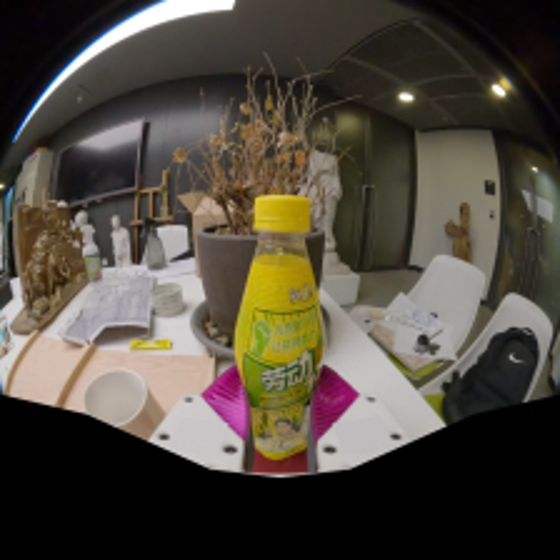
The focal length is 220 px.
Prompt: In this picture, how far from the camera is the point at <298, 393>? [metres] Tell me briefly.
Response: The point at <298, 393> is at a depth of 0.110 metres.

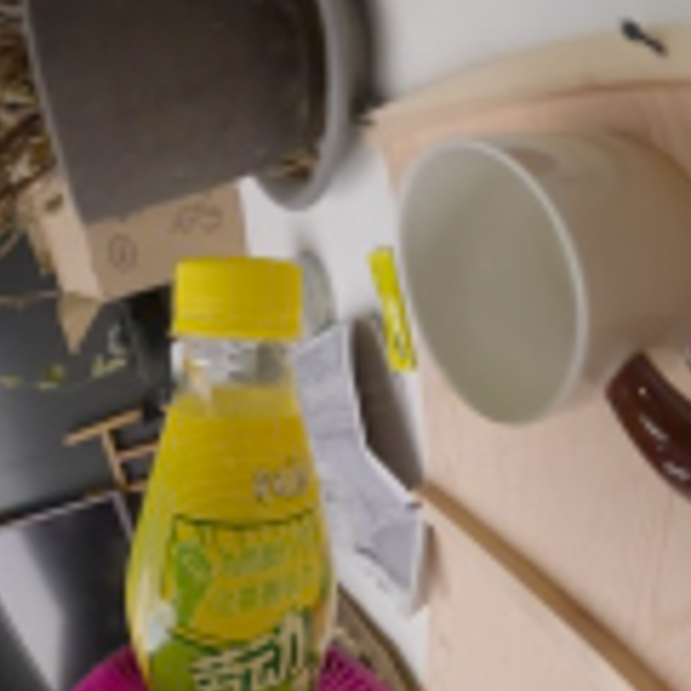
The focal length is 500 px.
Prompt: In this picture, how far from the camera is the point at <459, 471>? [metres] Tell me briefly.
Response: The point at <459, 471> is at a depth of 0.339 metres.

